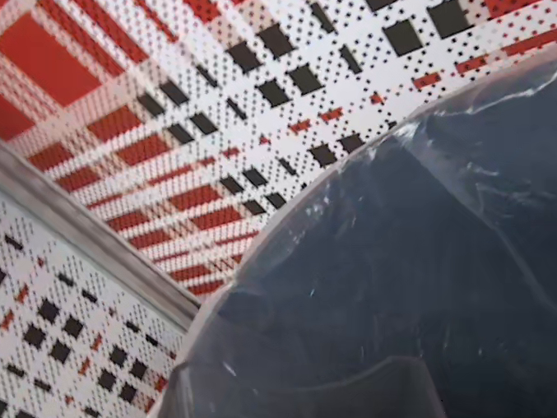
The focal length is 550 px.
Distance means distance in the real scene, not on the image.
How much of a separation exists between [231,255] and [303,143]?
0.22 m

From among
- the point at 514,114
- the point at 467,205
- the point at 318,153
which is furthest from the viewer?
the point at 318,153

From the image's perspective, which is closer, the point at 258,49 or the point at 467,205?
the point at 467,205

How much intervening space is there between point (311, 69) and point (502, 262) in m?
0.23

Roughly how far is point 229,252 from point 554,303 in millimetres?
454

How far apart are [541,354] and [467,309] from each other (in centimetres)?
3.8

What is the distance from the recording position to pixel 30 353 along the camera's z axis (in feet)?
2.02

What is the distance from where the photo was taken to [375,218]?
22.6cm

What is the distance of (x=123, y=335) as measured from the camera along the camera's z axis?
27.88 inches

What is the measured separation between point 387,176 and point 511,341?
91 millimetres

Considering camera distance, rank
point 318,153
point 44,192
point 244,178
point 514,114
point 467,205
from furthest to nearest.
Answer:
point 44,192 → point 244,178 → point 318,153 → point 467,205 → point 514,114

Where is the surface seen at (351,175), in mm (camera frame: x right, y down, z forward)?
(29, -11, 220)

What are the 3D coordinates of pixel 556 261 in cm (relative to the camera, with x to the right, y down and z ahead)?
(11.2, 2.0, 21.7)

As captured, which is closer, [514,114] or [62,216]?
[514,114]

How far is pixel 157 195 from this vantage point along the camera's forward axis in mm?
598

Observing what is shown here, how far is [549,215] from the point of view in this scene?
0.21m

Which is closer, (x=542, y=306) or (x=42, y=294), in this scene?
(x=542, y=306)

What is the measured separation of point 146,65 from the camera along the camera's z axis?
0.46 metres

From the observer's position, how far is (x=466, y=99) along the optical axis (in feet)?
0.65

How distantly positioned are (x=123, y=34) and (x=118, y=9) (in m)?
0.02

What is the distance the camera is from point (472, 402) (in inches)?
9.61

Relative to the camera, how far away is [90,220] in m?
0.67

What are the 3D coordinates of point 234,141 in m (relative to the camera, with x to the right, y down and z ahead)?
(-0.037, -0.052, 0.498)
